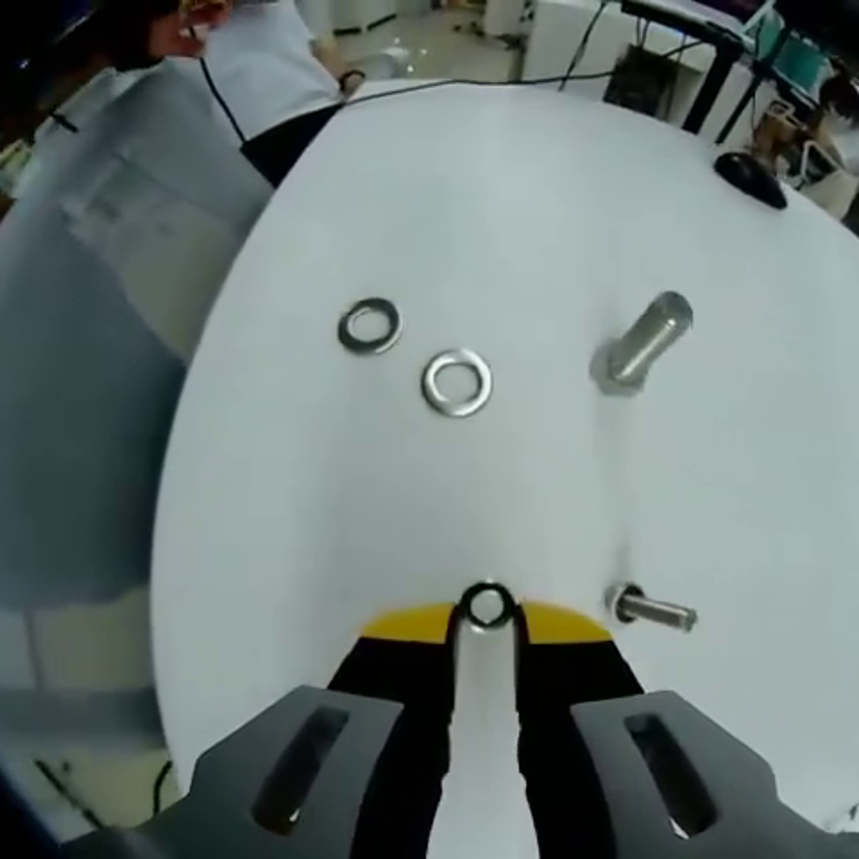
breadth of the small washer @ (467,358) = 0.034 metres.
